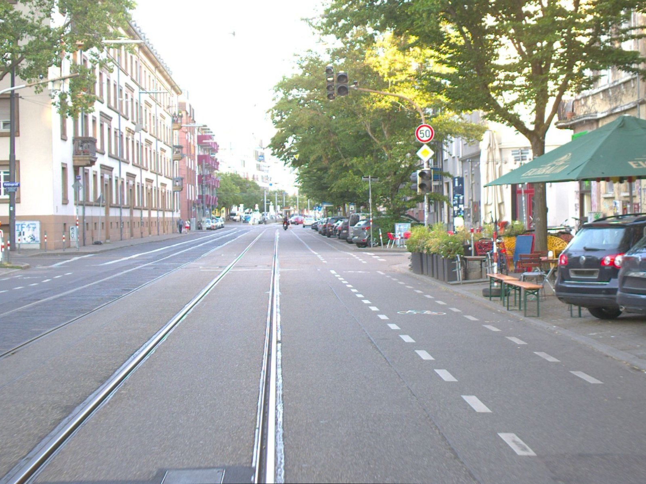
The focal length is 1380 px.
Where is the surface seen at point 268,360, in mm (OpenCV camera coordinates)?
(-589, 1268, 14885)

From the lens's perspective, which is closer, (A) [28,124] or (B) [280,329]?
(B) [280,329]

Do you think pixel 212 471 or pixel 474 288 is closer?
pixel 212 471

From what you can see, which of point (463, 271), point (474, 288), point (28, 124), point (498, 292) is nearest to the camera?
point (498, 292)

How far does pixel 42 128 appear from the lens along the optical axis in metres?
66.1

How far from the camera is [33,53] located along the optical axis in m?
65.9

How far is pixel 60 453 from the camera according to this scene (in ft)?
30.1

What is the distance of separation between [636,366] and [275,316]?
783 cm

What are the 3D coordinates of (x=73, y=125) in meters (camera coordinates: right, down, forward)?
(-12.39, -5.78, 68.56)

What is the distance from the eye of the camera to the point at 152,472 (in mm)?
8330

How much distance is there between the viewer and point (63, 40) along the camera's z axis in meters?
59.2

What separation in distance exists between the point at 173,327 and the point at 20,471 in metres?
10.9

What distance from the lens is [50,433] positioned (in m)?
9.90

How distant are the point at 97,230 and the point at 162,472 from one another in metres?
68.6

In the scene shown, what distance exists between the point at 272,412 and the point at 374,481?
307 cm

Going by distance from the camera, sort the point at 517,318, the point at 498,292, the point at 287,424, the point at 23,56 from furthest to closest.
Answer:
the point at 23,56 > the point at 498,292 > the point at 517,318 > the point at 287,424

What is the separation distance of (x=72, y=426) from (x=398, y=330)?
9.12 m

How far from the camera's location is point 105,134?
262 feet

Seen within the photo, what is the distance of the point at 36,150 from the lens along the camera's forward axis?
6605 cm

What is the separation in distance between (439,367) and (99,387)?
3.63 meters

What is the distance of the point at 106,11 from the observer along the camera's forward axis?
58.7m

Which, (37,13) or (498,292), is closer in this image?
(498,292)

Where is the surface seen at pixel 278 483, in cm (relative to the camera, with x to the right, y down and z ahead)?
(-26, 142, 816)
